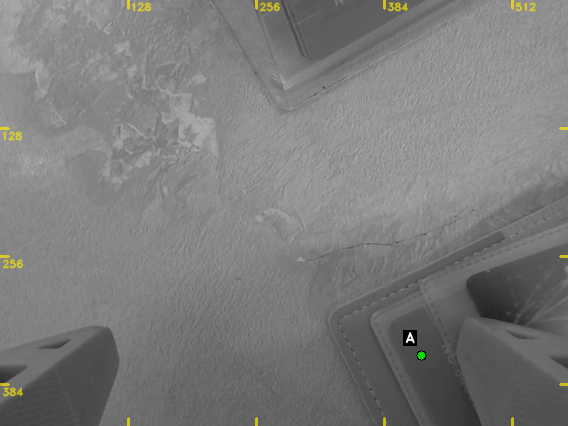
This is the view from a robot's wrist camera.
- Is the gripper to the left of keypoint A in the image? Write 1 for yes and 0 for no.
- 1
